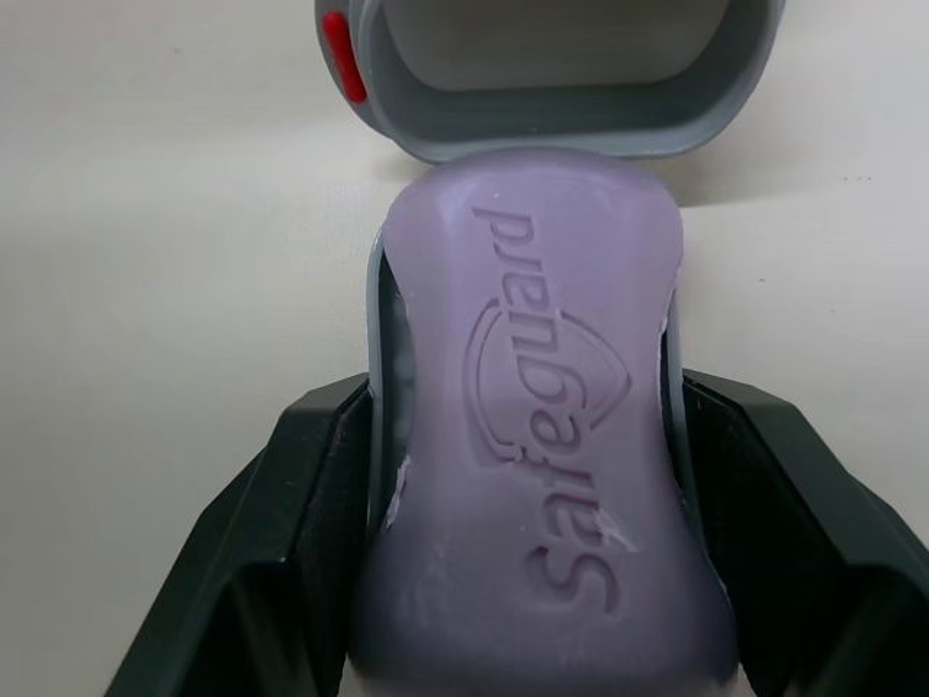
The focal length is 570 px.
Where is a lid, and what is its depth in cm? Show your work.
Position in the image: (627, 79)
Edge pixels: (337, 81), (756, 81)
Size in pixels = 756 - 337 = 419 px
Real size ≈ 7.0 cm
Depth = focal length × real size / size in pixels = 570 × 7.0 / 419 = 9.5 cm
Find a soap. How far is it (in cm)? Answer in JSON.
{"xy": [537, 567], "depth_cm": 6.5}
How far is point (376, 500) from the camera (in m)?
0.081
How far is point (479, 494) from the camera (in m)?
0.069
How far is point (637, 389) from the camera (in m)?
0.076
